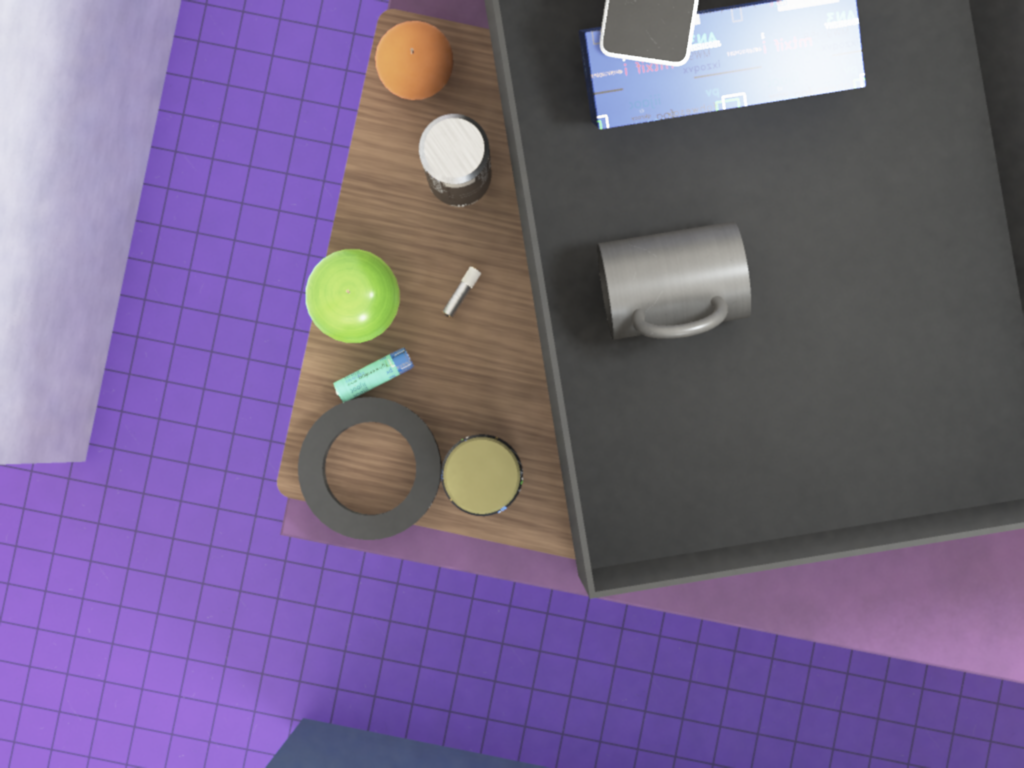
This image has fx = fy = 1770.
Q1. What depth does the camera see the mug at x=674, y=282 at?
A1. 1.38 m

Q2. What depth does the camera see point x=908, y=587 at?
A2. 1.45 m

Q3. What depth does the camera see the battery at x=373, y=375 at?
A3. 1.44 m

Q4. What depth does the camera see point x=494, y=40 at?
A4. 1.36 m

